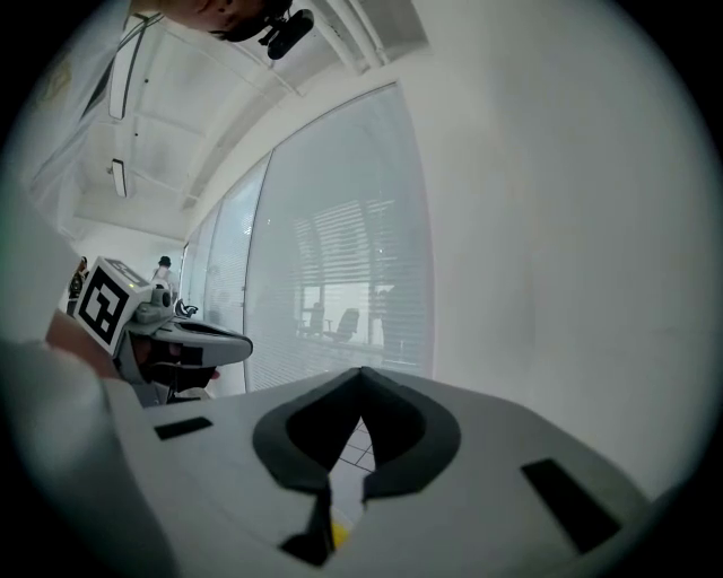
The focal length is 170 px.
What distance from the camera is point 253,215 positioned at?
1037mm

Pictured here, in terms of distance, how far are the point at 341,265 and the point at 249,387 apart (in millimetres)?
1012

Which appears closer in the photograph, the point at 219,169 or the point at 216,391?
the point at 216,391

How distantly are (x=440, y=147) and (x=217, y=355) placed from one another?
0.797 m

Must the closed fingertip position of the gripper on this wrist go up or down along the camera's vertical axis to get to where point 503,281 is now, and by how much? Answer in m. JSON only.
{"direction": "up", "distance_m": 0.065}

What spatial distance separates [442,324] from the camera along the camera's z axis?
0.441 meters

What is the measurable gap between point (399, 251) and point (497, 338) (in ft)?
1.243

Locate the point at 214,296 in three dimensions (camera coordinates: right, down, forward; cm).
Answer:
(-135.3, 9.5, 128.7)

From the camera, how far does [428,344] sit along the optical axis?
1.500 ft

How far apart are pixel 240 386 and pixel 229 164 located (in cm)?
274.5

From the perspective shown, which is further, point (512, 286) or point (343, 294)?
point (343, 294)

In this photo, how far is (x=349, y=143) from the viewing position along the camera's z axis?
27.17 inches

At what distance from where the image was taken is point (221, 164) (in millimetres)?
2067

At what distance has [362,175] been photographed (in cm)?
63.3

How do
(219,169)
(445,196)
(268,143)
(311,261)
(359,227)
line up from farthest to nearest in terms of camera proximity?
(219,169) → (268,143) → (311,261) → (359,227) → (445,196)

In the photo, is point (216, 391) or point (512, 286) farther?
point (216, 391)

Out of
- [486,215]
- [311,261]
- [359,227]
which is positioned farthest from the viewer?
[311,261]

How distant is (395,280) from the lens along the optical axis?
0.531m

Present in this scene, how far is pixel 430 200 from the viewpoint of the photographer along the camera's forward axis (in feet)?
1.610

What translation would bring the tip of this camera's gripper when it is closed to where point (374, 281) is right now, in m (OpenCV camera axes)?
(0.053, -0.068, 0.460)

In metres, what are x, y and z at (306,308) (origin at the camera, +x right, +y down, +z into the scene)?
(-0.228, 0.096, 0.698)

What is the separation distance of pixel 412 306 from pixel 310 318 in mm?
419

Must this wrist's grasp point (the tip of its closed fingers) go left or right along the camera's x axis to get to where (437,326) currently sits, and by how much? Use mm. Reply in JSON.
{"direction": "right", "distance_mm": 222}

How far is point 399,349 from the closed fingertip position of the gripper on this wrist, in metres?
0.443

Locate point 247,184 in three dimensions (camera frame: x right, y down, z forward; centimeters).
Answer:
(-98.7, -89.0, 120.1)

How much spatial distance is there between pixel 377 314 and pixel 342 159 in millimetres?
719

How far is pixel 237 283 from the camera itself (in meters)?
1.032
